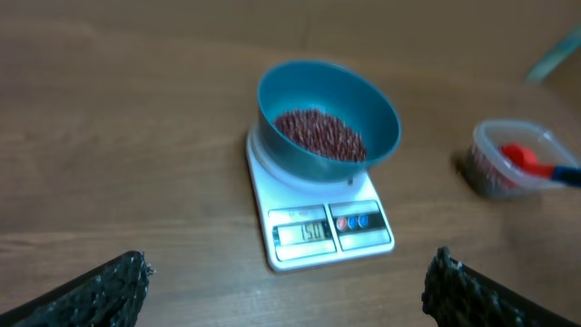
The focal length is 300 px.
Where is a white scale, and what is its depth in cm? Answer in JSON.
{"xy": [323, 218], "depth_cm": 33.3}
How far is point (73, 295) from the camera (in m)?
0.064
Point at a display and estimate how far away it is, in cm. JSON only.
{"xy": [295, 234], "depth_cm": 31.4}
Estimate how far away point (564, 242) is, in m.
0.442
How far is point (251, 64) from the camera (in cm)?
52.2
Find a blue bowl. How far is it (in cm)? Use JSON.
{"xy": [303, 84], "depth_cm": 38.9}
